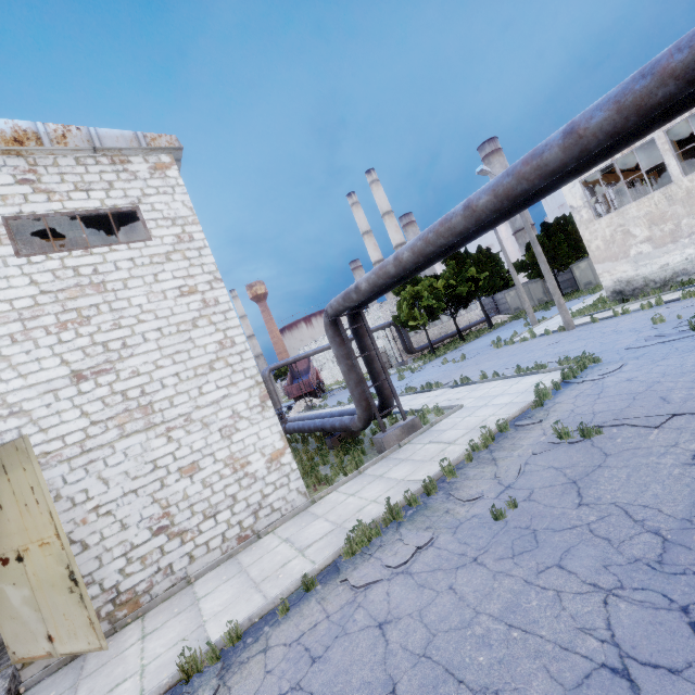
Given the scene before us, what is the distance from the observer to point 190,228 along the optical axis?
10.1 m

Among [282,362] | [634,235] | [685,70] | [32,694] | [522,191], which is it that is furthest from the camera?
[282,362]

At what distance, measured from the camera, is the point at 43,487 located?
5.86m

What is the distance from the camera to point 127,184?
9.57 meters

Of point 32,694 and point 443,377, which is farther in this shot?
point 443,377

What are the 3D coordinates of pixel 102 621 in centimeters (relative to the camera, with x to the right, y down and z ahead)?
(-520, 582, 738)

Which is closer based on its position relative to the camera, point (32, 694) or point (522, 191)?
point (522, 191)

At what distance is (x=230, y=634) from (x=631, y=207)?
2592 centimetres

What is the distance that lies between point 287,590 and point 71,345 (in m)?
7.23

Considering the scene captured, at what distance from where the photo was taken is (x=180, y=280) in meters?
9.70

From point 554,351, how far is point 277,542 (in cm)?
1466

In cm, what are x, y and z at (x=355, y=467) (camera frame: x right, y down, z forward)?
(25, 374, 1083)

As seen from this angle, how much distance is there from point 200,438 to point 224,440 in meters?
0.61

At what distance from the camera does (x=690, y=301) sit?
50.2 ft

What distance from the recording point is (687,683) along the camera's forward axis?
277cm

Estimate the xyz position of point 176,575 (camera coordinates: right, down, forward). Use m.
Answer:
(-4.03, 5.36, 8.18)

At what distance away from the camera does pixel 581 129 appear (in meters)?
4.81

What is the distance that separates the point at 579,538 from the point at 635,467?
1943mm

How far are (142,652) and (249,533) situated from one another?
3.24 metres

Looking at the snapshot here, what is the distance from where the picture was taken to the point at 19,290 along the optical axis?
26.0ft

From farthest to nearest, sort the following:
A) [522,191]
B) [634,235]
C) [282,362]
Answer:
[282,362], [634,235], [522,191]

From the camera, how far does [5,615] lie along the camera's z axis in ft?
21.4

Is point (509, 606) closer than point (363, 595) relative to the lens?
Yes
